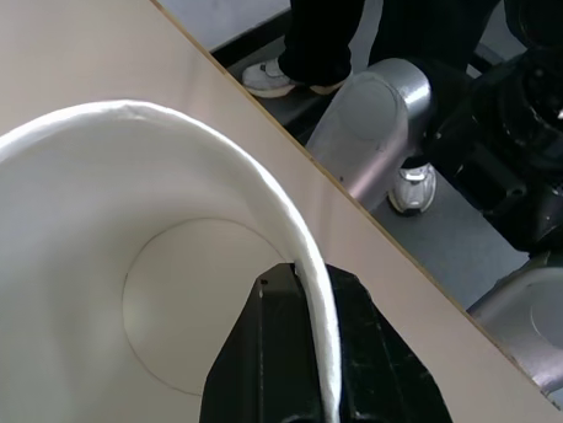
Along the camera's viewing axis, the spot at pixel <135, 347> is 13.3 centimetres out.
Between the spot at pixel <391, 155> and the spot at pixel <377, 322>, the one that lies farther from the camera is the spot at pixel <391, 155>.
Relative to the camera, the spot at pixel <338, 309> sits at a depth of 7.0 centimetres.
